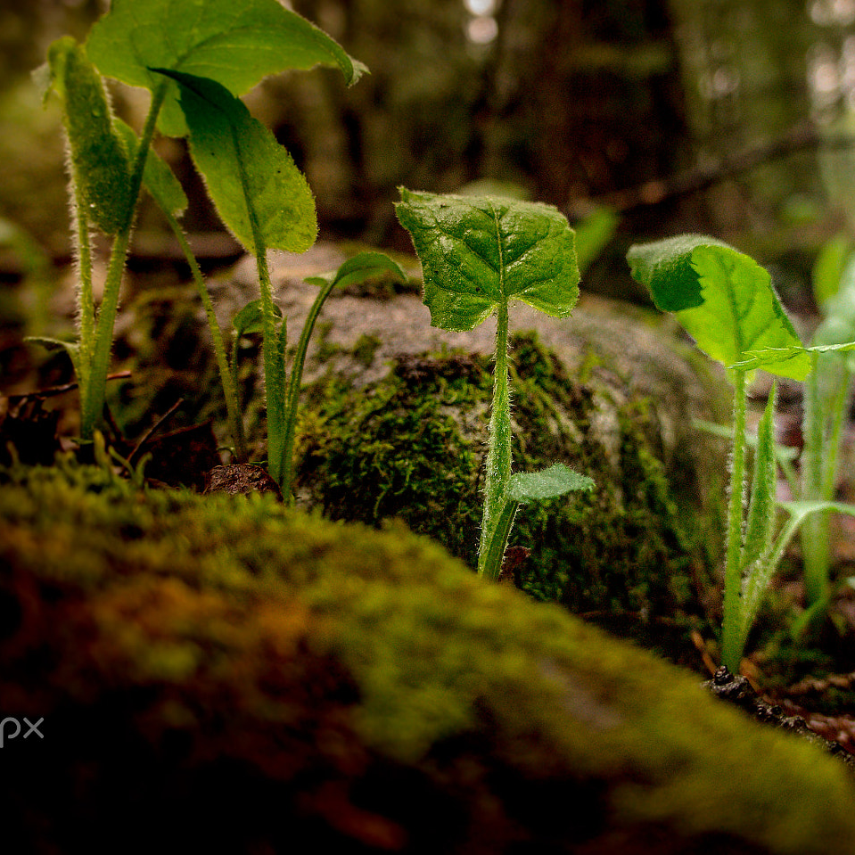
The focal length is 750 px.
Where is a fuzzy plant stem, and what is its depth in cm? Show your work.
Position in the image: (111, 286)
Endpoints: (83, 439), (160, 86)
Size in pixels = √((160 - 83)² + (439 - 86)²) = 361 px
Actual size ≈ 10.2 cm
Depth = focal length · actual size / size in pixels = 750 · 10.2 / 361 = 21.2 cm
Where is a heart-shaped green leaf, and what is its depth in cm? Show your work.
Position in the image: (205, 35)
Endpoints: (94, 26), (365, 69)
Size in pixels = √((365 - 94)² + (69 - 26)²) = 274 px
Actual size ≈ 7.1 cm
Depth = focal length · actual size / size in pixels = 750 · 7.1 / 274 = 19.4 cm
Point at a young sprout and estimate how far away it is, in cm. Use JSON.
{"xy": [226, 139], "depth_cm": 20.3}
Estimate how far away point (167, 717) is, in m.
0.105
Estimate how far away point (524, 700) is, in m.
0.119
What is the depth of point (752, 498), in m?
0.218
